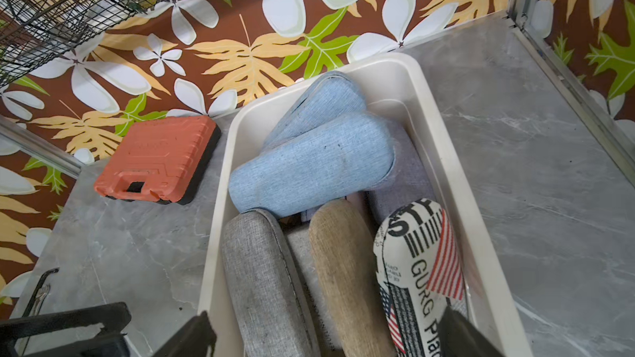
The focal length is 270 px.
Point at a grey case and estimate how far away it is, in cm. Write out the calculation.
Position in the image: (268, 300)
Opposite edges: (238, 322), (307, 303)
Size in pixels = sqrt((307 - 238)^2 + (322 - 303)^2) = 72 px
Actual size: about 6.2 cm
Depth = focal length * actual size / size in pixels = 270 * 6.2 / 72 = 23.2 cm
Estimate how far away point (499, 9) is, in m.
0.538
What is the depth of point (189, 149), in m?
0.554
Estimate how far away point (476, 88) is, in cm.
45.0
